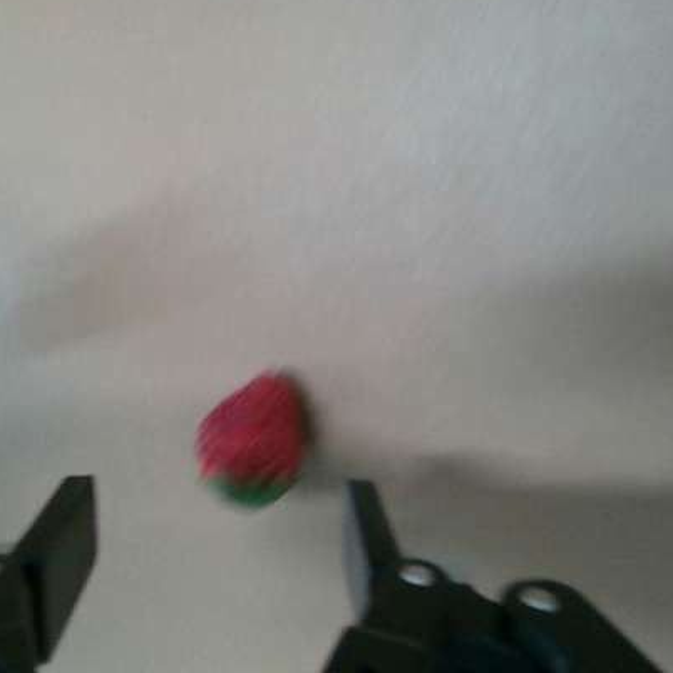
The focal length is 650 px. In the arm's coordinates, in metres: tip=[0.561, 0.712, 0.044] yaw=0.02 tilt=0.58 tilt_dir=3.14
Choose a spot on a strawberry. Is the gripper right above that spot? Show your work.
Strawberry: pixel (251, 437)
Spot straight below the gripper: (255, 488)
Gap right in the picture: about -0.002 m
Gap up in the picture: about 0.013 m
Picture right, in the arm's axes = (cos(yaw), sin(yaw)) = (cos(0.02), sin(0.02)) = (1.000, 0.020)
Picture up, in the arm's axes = (-sin(yaw), cos(yaw)) = (-0.020, 1.000)
Move = gap right * picture right + gap up * picture up = -0.002 * (1.000, 0.020) + 0.013 * (-0.020, 1.000) = (-0.002, 0.013) m
Goal = tip + move = (0.561, 0.712) + (-0.002, 0.013) = (0.559, 0.725) m
Distance to move = sqrt((-0.002)^2 + 0.013^2) = 0.013 m
Lined up (within 0.02 m)? 0.013 < 0.02, so yes
